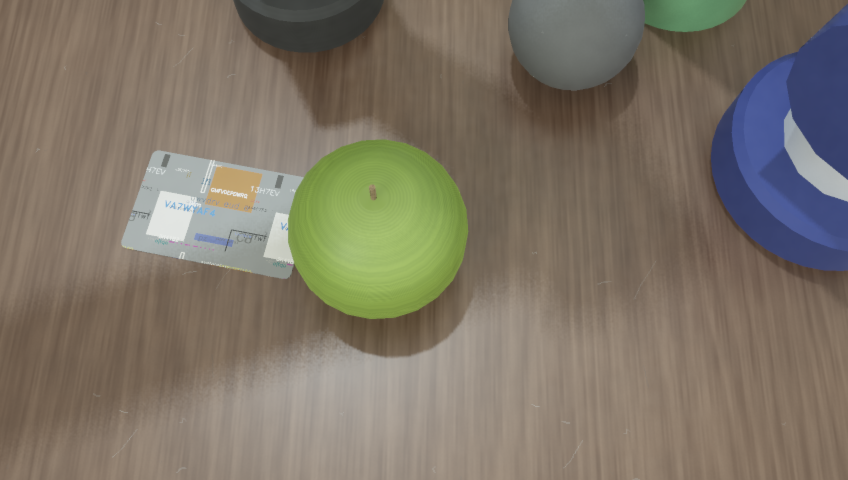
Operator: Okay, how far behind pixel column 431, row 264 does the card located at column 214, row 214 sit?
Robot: Roughly 6.9 cm.
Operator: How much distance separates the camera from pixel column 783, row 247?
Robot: Roughly 35.3 cm.
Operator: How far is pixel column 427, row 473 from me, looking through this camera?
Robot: Roughly 33.1 cm.
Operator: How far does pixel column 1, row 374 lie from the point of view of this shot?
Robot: Roughly 34.5 cm.
